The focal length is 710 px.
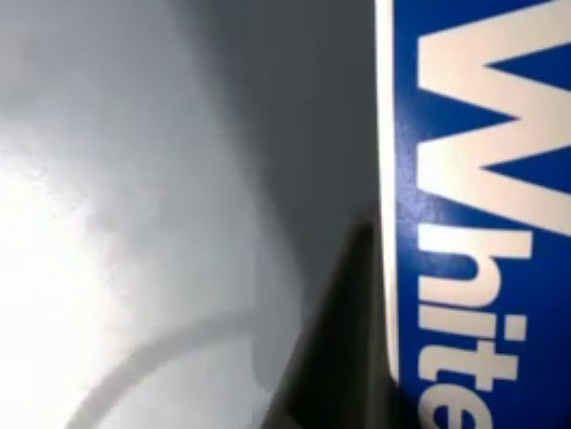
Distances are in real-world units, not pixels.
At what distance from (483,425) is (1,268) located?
0.422 ft

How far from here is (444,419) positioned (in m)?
0.084

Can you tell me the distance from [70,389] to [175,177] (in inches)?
2.18

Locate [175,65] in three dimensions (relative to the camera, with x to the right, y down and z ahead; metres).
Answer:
(-0.025, -0.036, 0.180)

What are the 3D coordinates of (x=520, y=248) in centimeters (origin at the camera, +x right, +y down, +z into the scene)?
(2.6, 0.4, 7.4)

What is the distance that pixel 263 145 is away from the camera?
0.180 m

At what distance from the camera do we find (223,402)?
0.176m

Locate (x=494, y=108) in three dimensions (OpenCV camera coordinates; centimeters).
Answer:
(2.1, -1.1, 7.1)

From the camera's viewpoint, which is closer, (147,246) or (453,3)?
(453,3)

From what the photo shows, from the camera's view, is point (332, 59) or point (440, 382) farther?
point (332, 59)

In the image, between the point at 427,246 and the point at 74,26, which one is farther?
the point at 74,26

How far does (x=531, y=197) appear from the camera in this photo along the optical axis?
7.2 centimetres

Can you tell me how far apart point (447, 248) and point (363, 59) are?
11.4cm

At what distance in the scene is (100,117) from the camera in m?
0.178

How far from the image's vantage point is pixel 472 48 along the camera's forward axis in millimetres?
70

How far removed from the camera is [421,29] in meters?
0.070

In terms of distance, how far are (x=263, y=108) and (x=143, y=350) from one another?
2.57 inches

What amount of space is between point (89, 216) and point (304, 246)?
51 millimetres

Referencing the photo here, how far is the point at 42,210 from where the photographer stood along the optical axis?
0.579 feet

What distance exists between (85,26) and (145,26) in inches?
0.53

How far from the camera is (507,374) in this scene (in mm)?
79
